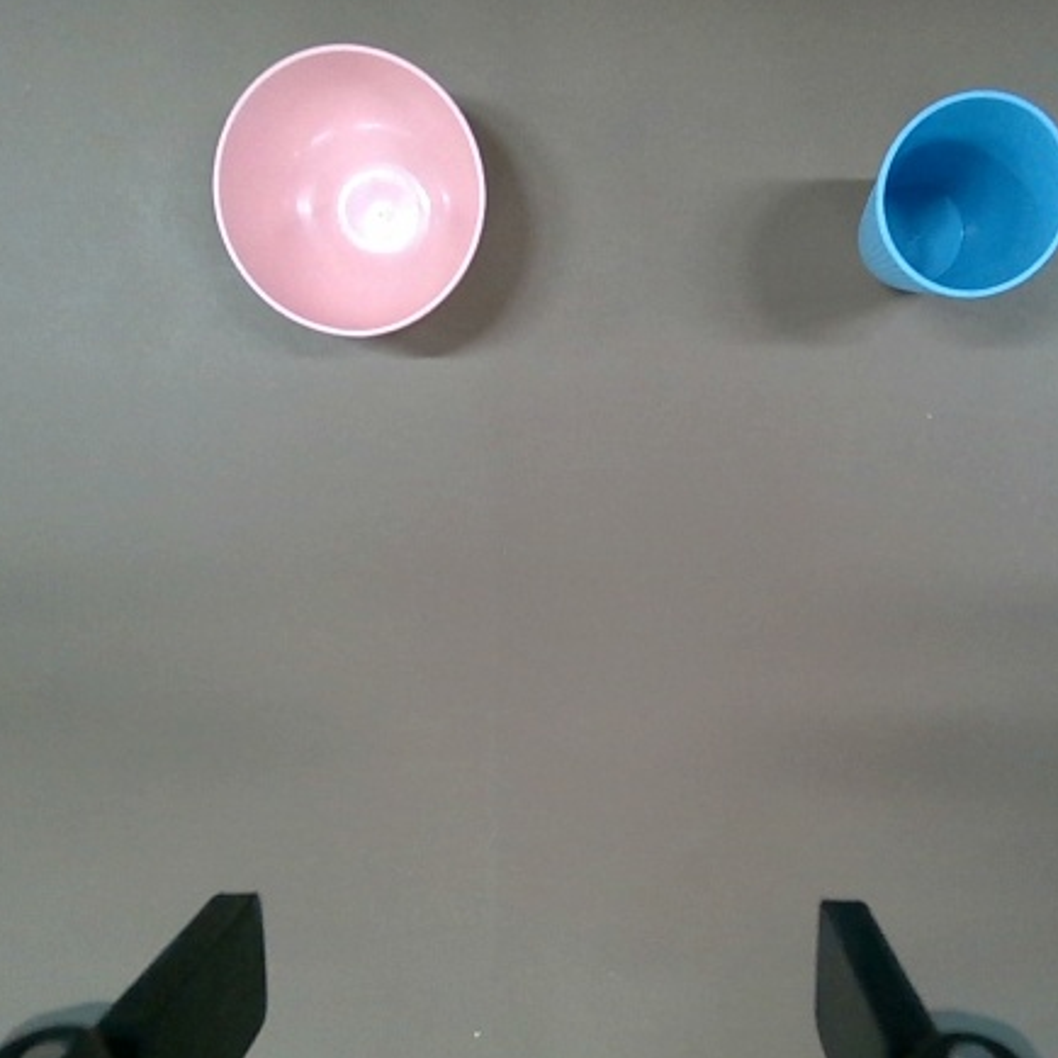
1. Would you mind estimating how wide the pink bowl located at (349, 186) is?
13.4 cm wide.
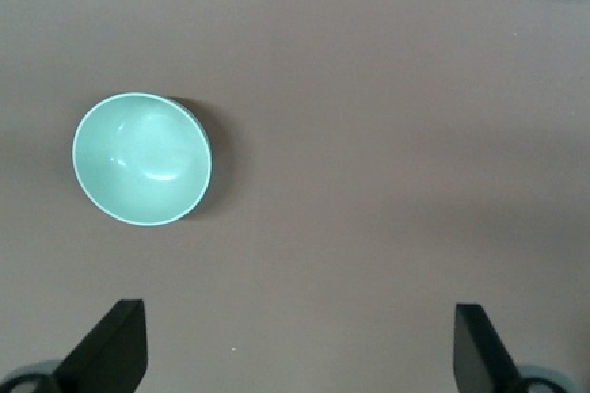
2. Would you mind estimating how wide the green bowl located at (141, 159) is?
13.2 cm wide.
